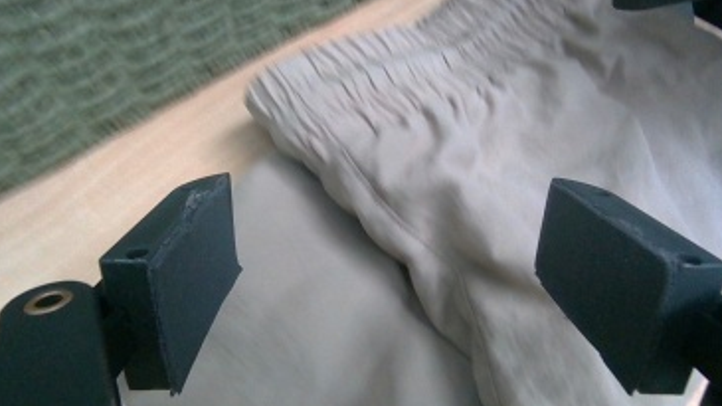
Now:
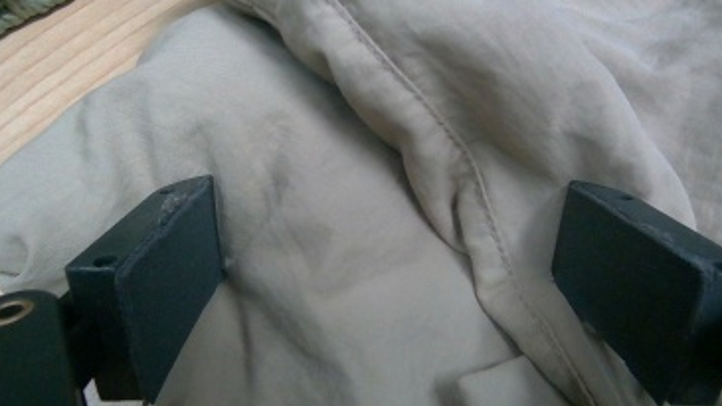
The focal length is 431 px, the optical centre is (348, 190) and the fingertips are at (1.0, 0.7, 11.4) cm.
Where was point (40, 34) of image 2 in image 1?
[133, 144]
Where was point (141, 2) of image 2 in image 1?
[205, 121]
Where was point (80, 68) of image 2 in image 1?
[163, 174]
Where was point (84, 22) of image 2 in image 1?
[163, 135]
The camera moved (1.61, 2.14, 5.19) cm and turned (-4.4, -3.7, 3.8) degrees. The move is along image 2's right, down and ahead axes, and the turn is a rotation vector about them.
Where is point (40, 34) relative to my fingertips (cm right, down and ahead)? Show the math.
In image 1: (133, 144)
Lens distortion: small
With the camera's turn undone = (133, 144) rotated by (4.4, 3.7, -3.8) degrees = (161, 125)
Disparity in x = 161 − 40 = 121 px
Pixels from centre = 161 − 348 = -187 px
Depth = (focal length × move right − pixels from centre × move ahead) / disparity = (431 × 1.61 − (-187) × 5.19) / 121 = (693.91 − (-970.53)) / 121 = 1664.44 / 121 = 13.8 cm
Right of the camera = (x − centre x) × depth / focal length = (40 − 348) × 13.8 / 431 = -9.9 cm
Down from the camera = (y − centre y) × depth / focal length = (34 − 190) × 13.8 / 431 = -5.0 cm
Offset = (right, down, depth) − fingertips = (-9.9, -5.0, 13.8) − (1.0, 0.7, 11.4) = (-10.9, -5.7, 2.4) cm
Would closing now pinch that exact spot? no
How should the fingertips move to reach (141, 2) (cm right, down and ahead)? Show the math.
In image 1: (205, 121)
Lens distortion: small
With the camera's turn undone = (205, 121) rotated by (4.4, 3.7, -3.8) degrees = (228, 97)
Disparity in y = 97 − 2 = 95 px
Pixels from centre = 97 − 190 = -93 px
Depth = (focal length × move down − pixels from centre × move ahead) / disparity = (431 × 2.14 − (-93) × 5.19) / 95 = (922.34 − (-482.67)) / 95 = 1405.01 / 95 = 14.8 cm
Right of the camera = (x − centre x) × depth / focal length = (141 − 348) × 14.8 / 431 = -7.1 cm
Down from the camera = (y − centre y) × depth / focal length = (2 − 190) × 14.8 / 431 = -6.5 cm
Offset = (right, down, depth) − fingertips = (-7.1, -6.5, 14.8) − (1.0, 0.7, 11.4) = (-8.1, -7.2, 3.4) cm
Would closing now pinch that exact spot? no
